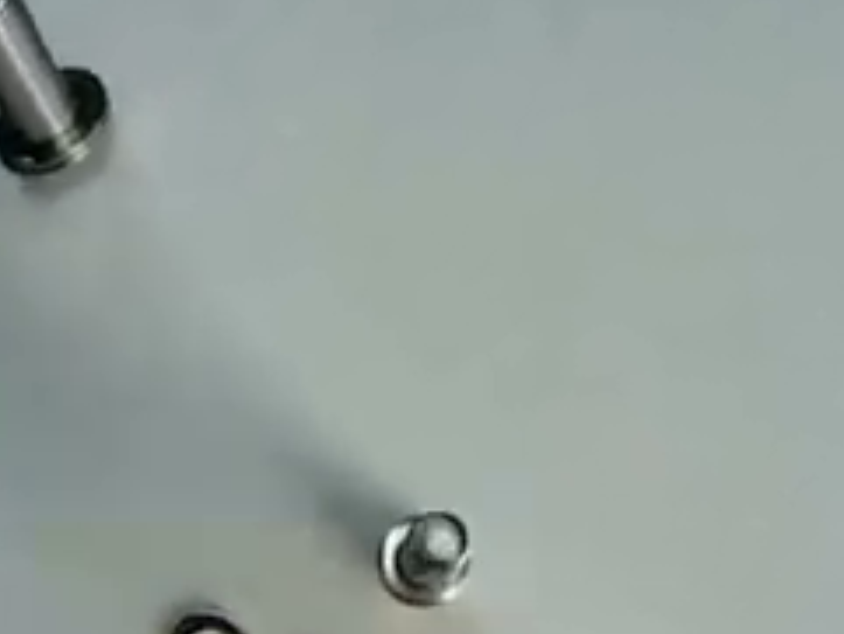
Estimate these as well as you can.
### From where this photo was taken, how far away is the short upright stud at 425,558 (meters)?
0.156

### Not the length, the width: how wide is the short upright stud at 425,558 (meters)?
0.020

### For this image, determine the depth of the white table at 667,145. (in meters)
0.195

